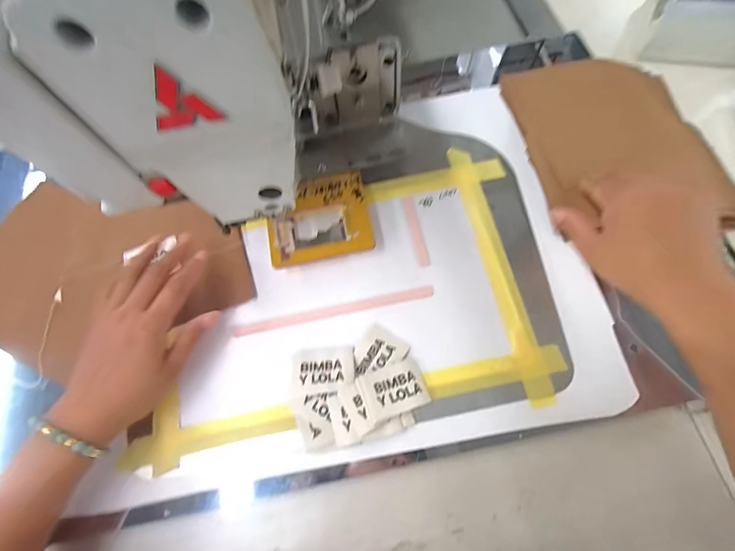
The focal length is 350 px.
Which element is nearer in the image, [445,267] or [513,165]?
[445,267]

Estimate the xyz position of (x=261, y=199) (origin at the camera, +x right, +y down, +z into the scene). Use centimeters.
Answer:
(-8.4, -6.0, 27.5)

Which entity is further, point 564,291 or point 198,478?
point 564,291

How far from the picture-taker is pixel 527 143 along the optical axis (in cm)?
39.5

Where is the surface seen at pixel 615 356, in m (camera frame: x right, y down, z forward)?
(0.222, 0.073, 0.311)

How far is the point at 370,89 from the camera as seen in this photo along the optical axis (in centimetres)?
34.6

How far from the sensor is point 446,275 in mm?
351

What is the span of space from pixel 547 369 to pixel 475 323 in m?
0.073

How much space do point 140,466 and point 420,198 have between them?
14.56 inches

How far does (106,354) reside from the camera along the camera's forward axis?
0.278m

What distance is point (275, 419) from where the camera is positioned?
0.311m

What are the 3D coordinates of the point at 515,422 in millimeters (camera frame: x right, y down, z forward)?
(127, 126, 298)

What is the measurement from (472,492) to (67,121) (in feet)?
1.262

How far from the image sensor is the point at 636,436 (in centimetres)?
30.6

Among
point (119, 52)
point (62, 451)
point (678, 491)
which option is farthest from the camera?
point (678, 491)

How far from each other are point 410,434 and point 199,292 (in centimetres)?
24.1

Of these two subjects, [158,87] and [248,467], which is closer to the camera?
[158,87]

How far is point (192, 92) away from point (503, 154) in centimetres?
33.5

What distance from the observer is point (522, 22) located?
48.5cm

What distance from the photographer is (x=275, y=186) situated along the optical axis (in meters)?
0.263

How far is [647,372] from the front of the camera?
335mm

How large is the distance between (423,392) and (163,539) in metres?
0.266

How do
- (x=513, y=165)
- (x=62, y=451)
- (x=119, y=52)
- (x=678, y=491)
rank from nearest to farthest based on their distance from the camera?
(x=119, y=52) < (x=62, y=451) < (x=678, y=491) < (x=513, y=165)
